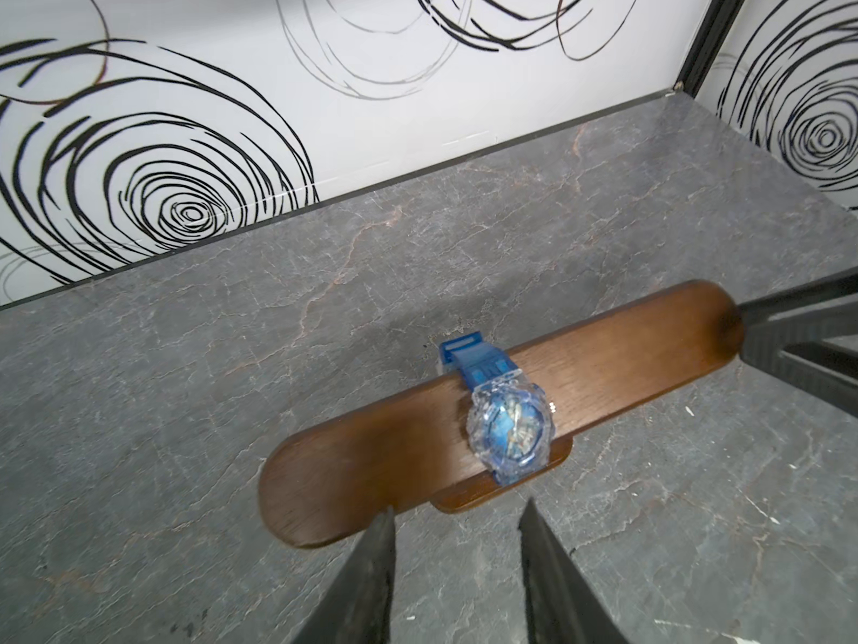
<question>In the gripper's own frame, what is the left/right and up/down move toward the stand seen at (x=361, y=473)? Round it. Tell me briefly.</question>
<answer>Go 4 centimeters to the left and 4 centimeters down.</answer>
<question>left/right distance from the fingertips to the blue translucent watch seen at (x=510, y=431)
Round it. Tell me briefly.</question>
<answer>My estimate is 2 centimeters to the right.</answer>
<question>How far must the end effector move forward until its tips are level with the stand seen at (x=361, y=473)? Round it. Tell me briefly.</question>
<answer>Around 5 centimeters forward.</answer>
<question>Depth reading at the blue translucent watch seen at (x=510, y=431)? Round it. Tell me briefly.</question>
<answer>Approximately 15 centimeters.</answer>
